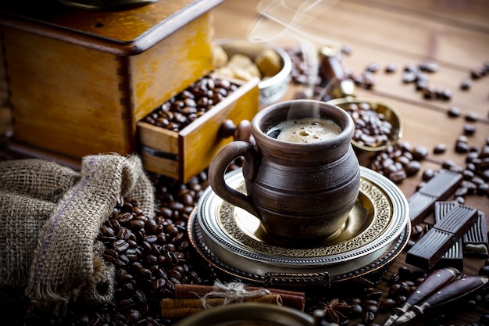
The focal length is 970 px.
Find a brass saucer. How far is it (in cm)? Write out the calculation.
Pixel: (330, 256)
Opposite edges: (192, 241), (409, 229)
Size in the image = √((409 - 192)² + (241 - 229)²) = 217 px
Actual size ≈ 15.8 cm
Depth = focal length · actual size / size in the image = 970 · 15.8 / 217 = 70.6 cm
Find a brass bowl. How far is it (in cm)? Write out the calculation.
Pixel: (380, 109)
Opposite edges: (352, 96), (390, 145)
Size in the image = √((390 - 352)² + (145 - 96)²) = 62 px
Actual size ≈ 5.7 cm
Depth = focal length · actual size / size in the image = 970 · 5.7 / 62 = 89.2 cm
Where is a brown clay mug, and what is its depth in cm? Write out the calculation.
Pixel: (293, 174)
Opposite edges: (212, 162), (358, 184)
Size in the image = √((358 - 212)² + (184 - 162)²) = 148 px
Actual size ≈ 10.5 cm
Depth = focal length · actual size / size in the image = 970 · 10.5 / 148 = 68.8 cm
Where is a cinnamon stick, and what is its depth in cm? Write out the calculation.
Pixel: (203, 290)
Opposite edges: (175, 288), (305, 298)
Size in the image = √((305 - 175)² + (298 - 288)²) = 130 px
Actual size ≈ 9.1 cm
Depth = focal length · actual size / size in the image = 970 · 9.1 / 130 = 67.9 cm
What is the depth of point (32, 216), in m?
0.714
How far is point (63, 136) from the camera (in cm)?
86.0
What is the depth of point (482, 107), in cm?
97.6
